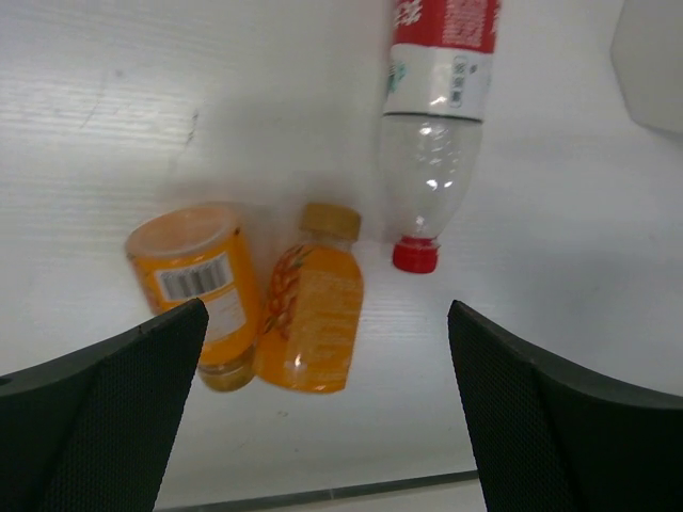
Operator: Distance check: which is closer to the gripper's fingertips, the red-labelled bottle @ (444, 37) or the orange bottle @ (304, 347)?
Robot: orange bottle
Operator: Does moving the gripper forward 3.4 inches result in the fingertips stopping short of the barcode upward @ (186, 283)? (Y/N)
Robot: N.
Operator: Based on this photo, does the barcode upward @ (186, 283) appear left of the end effector? (Y/N)
Robot: Y.
Operator: Is the barcode upward @ (186, 283) down or up from the red-labelled bottle @ (444, 37), going by the image?
Robot: down
